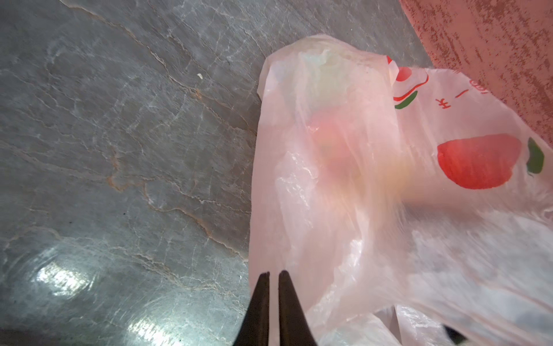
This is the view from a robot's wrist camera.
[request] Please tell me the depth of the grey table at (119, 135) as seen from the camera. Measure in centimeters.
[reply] It's 16cm away.
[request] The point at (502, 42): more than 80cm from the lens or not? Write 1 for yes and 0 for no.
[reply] 0
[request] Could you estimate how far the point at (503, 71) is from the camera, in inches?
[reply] Its depth is about 17in.
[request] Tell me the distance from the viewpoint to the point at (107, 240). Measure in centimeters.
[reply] I'd estimate 15cm.
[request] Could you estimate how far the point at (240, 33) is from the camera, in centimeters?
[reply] Around 23cm.
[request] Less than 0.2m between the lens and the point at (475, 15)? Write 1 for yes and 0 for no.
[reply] 0
